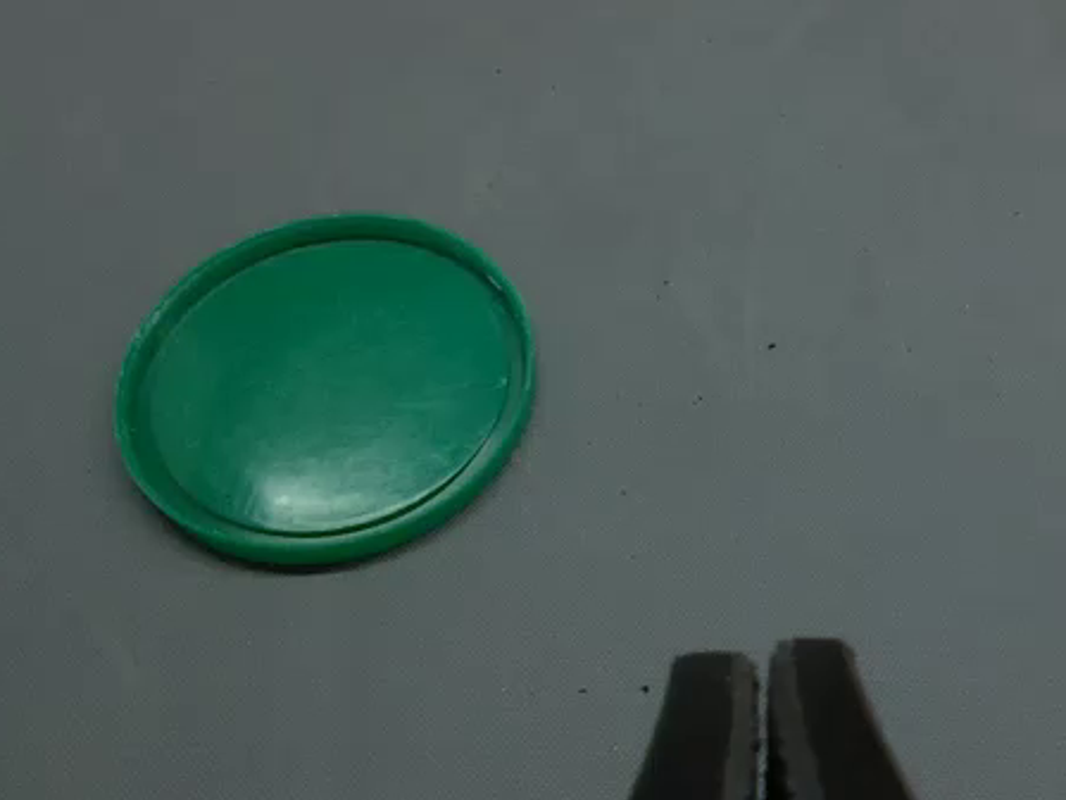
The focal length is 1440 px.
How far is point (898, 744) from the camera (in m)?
0.259
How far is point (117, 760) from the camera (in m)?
0.264
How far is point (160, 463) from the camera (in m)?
0.295
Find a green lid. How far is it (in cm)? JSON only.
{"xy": [324, 391], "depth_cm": 30.5}
